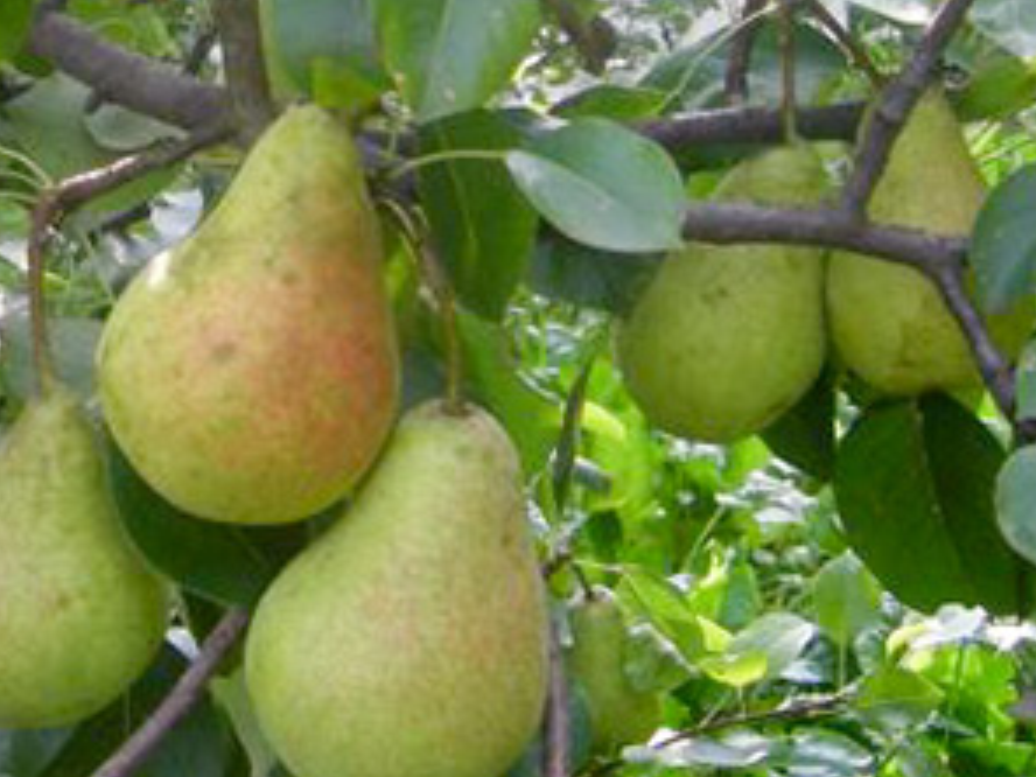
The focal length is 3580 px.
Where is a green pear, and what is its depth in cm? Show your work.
Pixel: (260, 341)
Endpoints: (208, 516), (327, 117)
Apparent size = √((327 − 208)² + (516 − 117)²) = 416 px
Actual size ≈ 9.1 cm
Distance from the camera = focal length × actual size / apparent size = 3580 × 9.1 / 416 = 78.3 cm
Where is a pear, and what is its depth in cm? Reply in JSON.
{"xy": [411, 628], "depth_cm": 78.1}
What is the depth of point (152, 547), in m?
0.815
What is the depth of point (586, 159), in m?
0.802
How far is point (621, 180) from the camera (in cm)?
79.1
